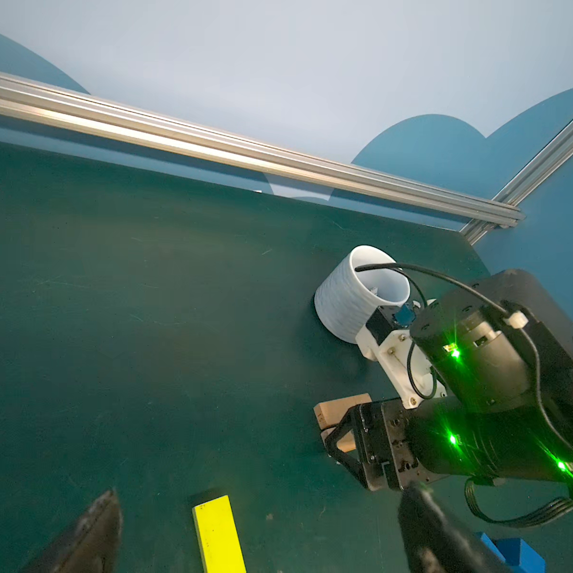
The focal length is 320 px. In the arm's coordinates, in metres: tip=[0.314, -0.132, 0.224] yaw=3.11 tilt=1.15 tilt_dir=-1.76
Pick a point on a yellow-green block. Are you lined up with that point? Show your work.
Yellow-green block: at (219, 542)
Going straight down, the gripper lands at: (162, 554)
Gap right in the image ~ 0.041 m
Gap up in the image ~ 0.006 m
Image right, in the arm's axes = (cos(yaw), sin(yaw)) = (cos(3.11), sin(3.11)) = (-1.000, 0.032)
Image up, in the arm's axes = (-sin(yaw), cos(yaw)) = (-0.032, -1.000)
Move = gap right * image right + gap up * image up = 0.041 * (-1.000, 0.032) + 0.006 * (-0.032, -1.000) = (-0.041, -0.005) m
New position = tip + move = (0.314, -0.132) + (-0.041, -0.005) = (0.273, -0.137) m
Length of the move = sqrt((-0.041)**2 + (-0.005)**2) = 0.041 m
Lined up (within 0.02 m)? 0.041 >= 0.02, so no
